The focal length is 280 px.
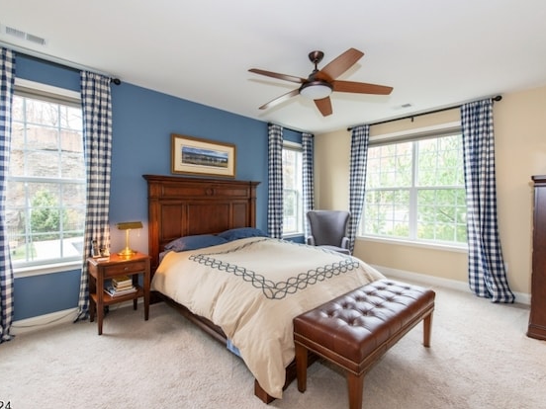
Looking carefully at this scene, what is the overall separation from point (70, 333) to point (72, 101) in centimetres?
227

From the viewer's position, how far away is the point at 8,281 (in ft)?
7.99

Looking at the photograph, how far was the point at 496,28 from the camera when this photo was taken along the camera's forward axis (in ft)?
6.82

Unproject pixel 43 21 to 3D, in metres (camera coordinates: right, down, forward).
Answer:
(-1.72, -1.37, 2.09)

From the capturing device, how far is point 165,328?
2731 mm

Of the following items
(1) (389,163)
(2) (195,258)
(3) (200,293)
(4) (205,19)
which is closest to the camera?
(4) (205,19)

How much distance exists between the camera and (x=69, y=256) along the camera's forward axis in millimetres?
2929

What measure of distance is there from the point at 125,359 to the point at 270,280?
1.32 metres

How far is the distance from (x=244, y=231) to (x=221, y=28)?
8.07ft

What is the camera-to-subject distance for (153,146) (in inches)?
135

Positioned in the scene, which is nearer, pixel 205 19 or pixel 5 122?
pixel 205 19

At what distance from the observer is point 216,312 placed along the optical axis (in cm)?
217

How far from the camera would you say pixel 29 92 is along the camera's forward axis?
8.56 feet

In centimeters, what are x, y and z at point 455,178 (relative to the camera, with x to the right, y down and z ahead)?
(261, -37, 395)

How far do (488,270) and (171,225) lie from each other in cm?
400

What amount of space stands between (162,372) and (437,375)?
2011mm

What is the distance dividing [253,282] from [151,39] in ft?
7.11

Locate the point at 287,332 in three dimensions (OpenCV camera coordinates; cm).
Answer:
(9, 84, 183)

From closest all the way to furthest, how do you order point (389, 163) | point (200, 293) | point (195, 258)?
point (200, 293) < point (195, 258) < point (389, 163)

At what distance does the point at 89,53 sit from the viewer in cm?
256

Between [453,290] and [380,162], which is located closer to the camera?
[453,290]

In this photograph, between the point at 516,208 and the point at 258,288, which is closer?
the point at 258,288

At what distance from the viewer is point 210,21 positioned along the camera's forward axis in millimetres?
2067
